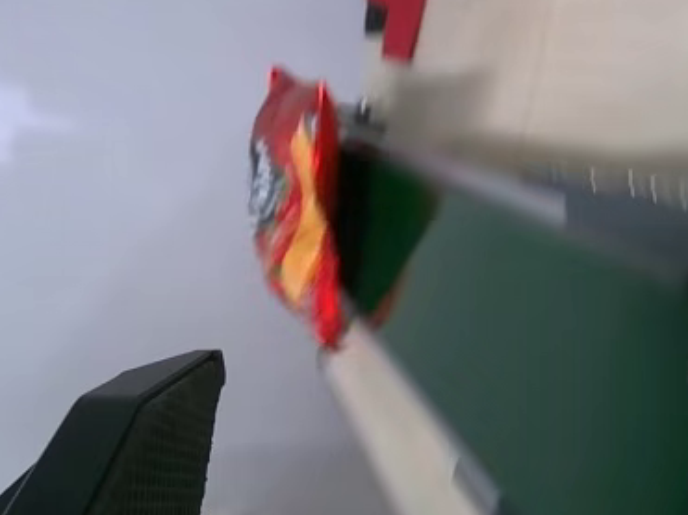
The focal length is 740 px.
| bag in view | yes |
